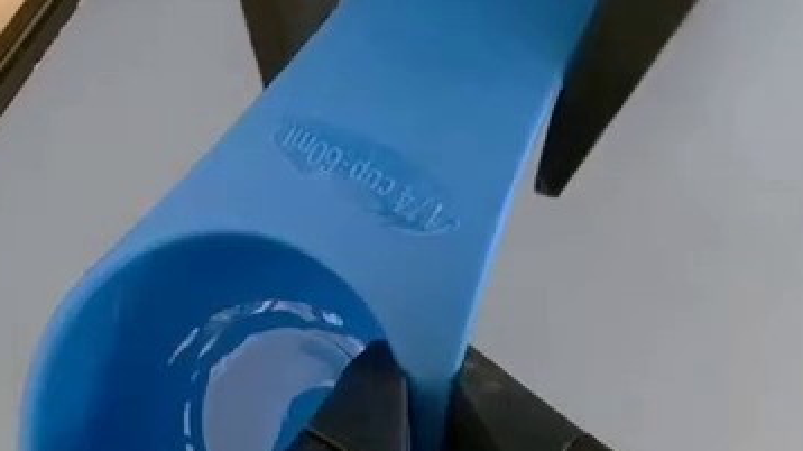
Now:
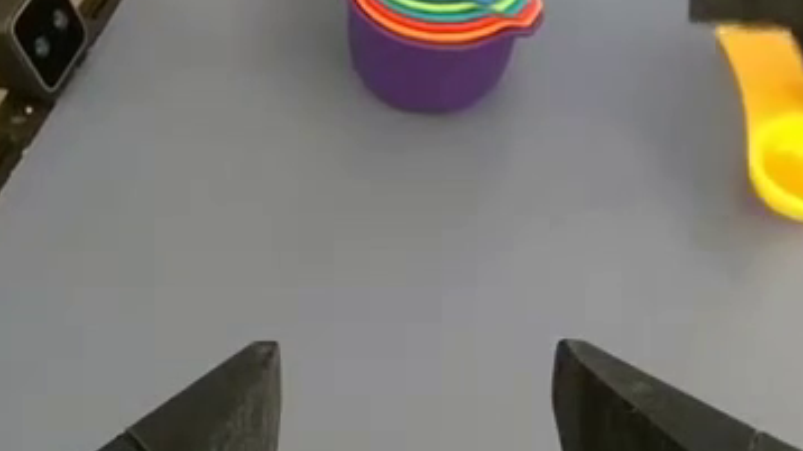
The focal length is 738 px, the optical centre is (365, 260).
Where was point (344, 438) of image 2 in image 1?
hidden
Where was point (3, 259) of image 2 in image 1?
[43, 136]
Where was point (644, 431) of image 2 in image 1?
on the gripper
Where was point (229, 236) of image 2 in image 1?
hidden
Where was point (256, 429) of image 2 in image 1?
on the gripper
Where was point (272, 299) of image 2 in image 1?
hidden
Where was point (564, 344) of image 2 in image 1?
on the gripper
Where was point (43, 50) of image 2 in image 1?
out of view
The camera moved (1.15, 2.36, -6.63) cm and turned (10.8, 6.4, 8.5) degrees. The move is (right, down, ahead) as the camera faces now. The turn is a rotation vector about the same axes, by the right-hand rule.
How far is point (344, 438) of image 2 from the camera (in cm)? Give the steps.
Match in image 1: hidden, so can't triangulate
Estimated depth: about 27.4 cm
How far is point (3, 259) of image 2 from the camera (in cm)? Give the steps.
Match in image 1: (43, 136)
Lens distortion: small
With the camera's turn undone = (43, 136) rotated by (-10.8, -6.4, -8.5) degrees = (-63, 330)
Parallax in y = 330 - 259 = 71 px
Pixels from centre = 330 - 260 = 70 px
Depth = (focal length * move down - pixels from centre * move ahead) / parallax = (738 * 2.36 - 70 * (-6.63)) / 71 = (1741.68 - (-464.1)) / 71 = 2205.78 / 71 = 31.1 cm
